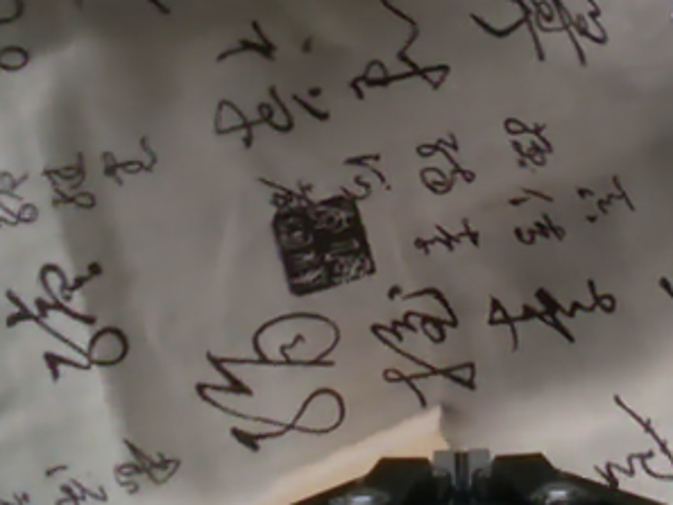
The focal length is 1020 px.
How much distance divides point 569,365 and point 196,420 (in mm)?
130

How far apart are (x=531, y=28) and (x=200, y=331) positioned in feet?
0.515

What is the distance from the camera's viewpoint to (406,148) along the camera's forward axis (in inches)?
14.17

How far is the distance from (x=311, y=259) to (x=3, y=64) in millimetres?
126

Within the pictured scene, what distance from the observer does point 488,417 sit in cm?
35.8

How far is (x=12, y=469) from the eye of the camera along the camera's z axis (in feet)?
1.219

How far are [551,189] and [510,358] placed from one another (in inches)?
2.42

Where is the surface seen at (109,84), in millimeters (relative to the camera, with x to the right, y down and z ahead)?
(-78, -59, 369)

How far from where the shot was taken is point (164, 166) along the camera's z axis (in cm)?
36.8

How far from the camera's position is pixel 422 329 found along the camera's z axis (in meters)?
0.360

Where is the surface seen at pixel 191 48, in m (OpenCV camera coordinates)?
(-0.051, -0.072, 0.367)

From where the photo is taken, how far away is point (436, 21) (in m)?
0.358

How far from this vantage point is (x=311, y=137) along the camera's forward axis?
363 millimetres

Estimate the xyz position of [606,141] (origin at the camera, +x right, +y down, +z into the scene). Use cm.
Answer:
(9.5, -3.9, 35.2)

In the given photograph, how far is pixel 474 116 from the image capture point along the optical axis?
0.357 metres

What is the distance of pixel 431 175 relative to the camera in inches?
14.13

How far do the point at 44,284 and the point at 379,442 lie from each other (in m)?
0.127
